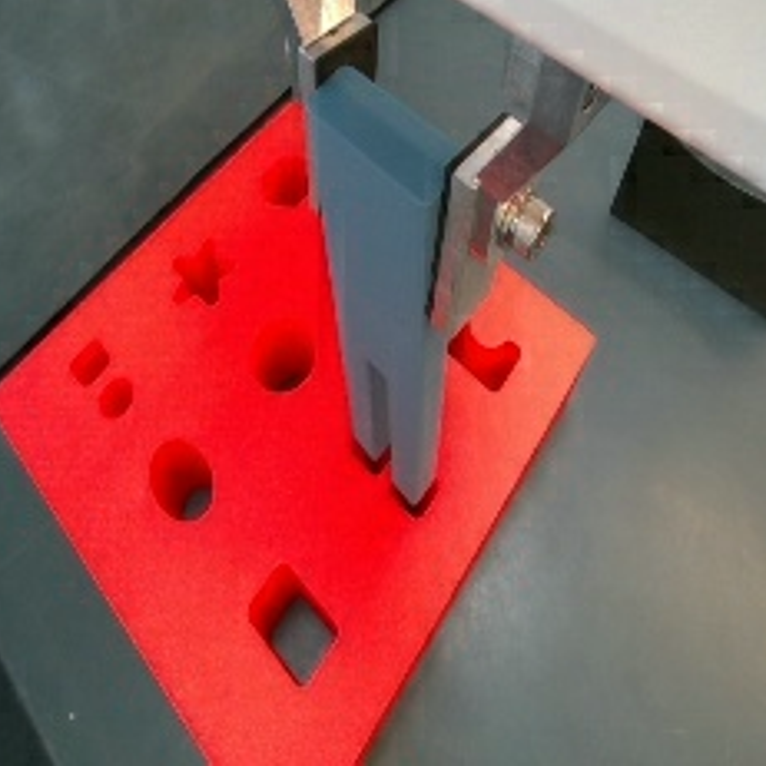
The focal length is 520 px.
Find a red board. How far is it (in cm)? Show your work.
Location: (207, 356)
Edges: (83, 304), (457, 590)
Apparent span = √((457 - 83)² + (590 - 304)²) = 471 px
Physical span ≈ 23.2 cm
Distance from the camera = focal length × physical span / apparent span = 520 × 23.2 / 471 = 25.6 cm
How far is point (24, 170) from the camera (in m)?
0.333
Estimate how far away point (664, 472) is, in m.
0.291
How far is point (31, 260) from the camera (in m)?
0.337
